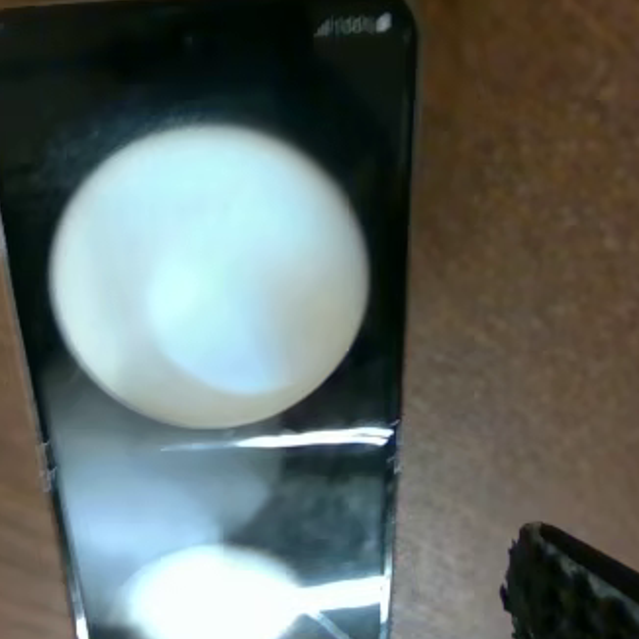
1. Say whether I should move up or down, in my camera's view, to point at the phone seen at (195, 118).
up
